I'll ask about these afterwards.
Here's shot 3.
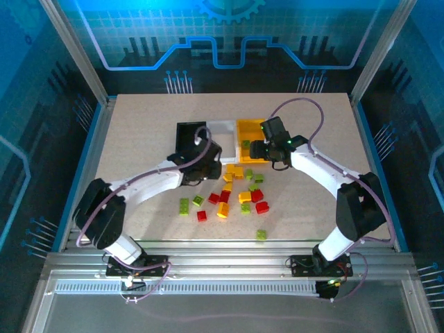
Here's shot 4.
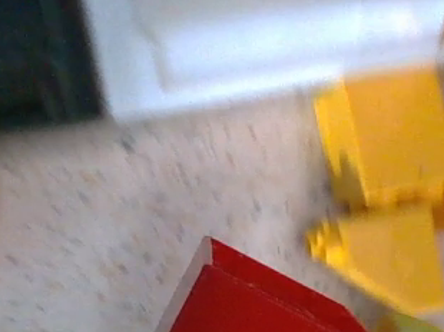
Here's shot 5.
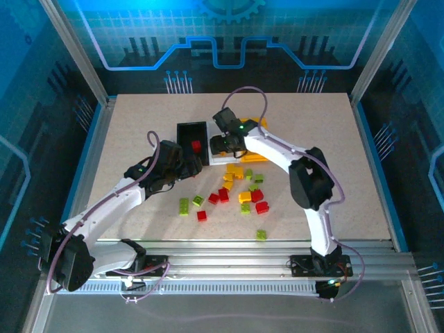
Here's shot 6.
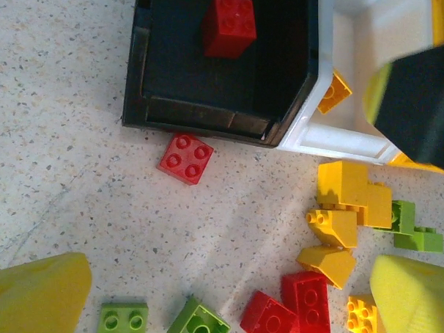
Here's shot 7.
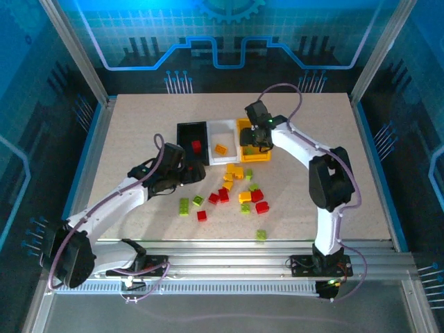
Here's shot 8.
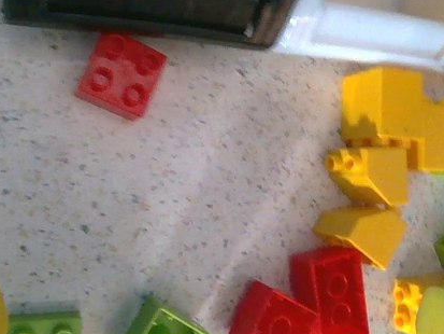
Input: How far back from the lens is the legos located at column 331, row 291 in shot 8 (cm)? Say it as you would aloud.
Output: Twenty-three centimetres
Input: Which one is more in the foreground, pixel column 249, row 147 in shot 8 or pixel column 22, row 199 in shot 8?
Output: Pixel column 22, row 199 in shot 8
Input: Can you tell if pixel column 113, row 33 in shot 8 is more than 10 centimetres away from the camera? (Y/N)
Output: Y
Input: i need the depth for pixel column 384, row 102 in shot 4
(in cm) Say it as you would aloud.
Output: Seventeen centimetres
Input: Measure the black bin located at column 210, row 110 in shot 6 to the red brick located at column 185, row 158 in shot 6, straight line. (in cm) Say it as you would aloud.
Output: Four centimetres
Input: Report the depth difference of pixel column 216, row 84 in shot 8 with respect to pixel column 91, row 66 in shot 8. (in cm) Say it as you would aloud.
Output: Four centimetres
